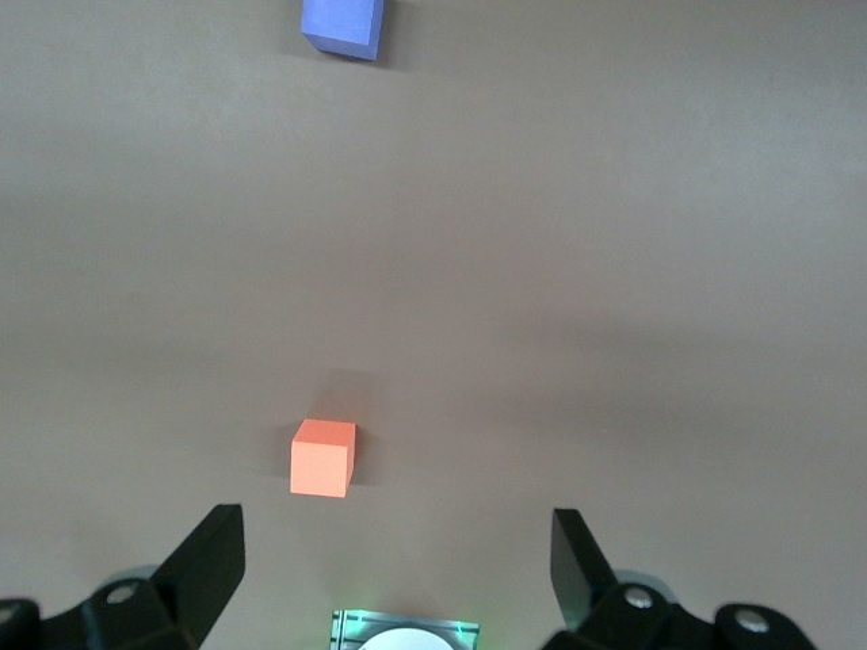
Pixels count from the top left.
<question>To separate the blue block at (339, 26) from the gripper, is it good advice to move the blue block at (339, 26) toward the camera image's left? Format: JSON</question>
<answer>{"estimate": "yes"}</answer>
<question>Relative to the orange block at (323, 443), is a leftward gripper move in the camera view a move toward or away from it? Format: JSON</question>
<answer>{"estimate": "toward"}</answer>
